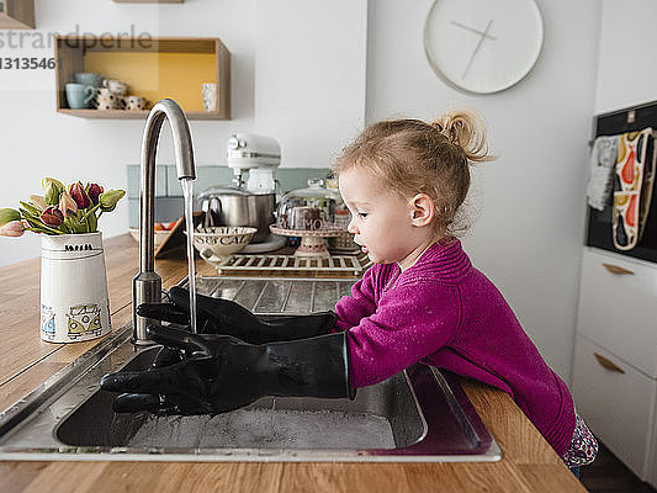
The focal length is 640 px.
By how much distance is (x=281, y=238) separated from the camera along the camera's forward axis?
2.26m

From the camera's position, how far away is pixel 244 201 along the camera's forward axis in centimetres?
212

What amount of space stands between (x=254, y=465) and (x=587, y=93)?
260cm

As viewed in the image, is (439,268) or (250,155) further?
(250,155)

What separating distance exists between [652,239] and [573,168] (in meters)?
0.69

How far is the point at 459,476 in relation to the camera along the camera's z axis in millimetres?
577

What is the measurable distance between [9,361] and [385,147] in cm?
60

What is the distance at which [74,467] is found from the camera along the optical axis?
58cm

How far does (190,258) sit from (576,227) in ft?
7.75

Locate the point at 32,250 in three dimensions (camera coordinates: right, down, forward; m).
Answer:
(-1.31, 0.02, 2.87)

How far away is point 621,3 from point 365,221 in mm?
2148

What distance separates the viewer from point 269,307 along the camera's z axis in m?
1.27

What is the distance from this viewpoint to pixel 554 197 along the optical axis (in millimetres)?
2787

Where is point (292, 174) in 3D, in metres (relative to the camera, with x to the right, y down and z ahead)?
(-0.15, -0.30, 2.69)

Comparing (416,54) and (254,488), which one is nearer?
(254,488)

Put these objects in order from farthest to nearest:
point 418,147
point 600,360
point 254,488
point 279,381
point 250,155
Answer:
point 600,360 → point 250,155 → point 418,147 → point 279,381 → point 254,488

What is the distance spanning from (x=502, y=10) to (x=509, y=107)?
1.32 feet

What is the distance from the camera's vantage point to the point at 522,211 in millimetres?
2798

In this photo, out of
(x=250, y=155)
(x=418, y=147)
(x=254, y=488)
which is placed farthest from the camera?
(x=250, y=155)

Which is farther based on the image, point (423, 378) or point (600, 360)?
point (600, 360)

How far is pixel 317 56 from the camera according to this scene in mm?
2582

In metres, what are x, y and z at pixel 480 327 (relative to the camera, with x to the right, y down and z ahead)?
(0.20, 0.11, 0.86)

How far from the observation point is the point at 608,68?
8.52 feet
